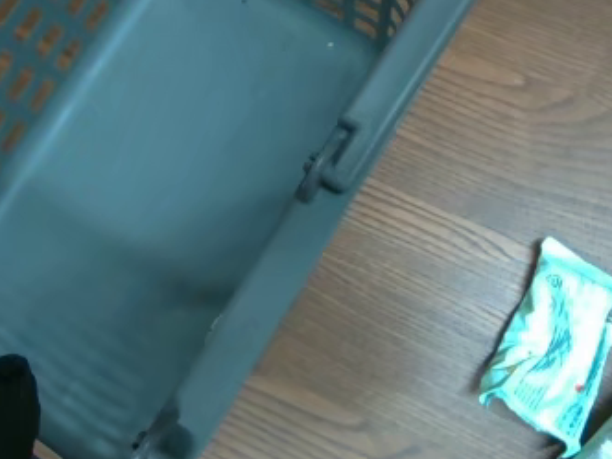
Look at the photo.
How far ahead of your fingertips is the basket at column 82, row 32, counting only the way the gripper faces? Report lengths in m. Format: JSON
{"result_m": 0.383}
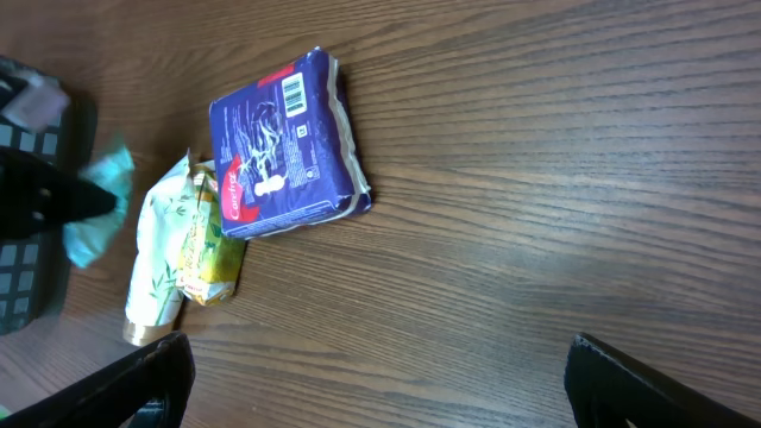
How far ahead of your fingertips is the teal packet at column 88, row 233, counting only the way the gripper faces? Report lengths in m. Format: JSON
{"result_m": 0.242}
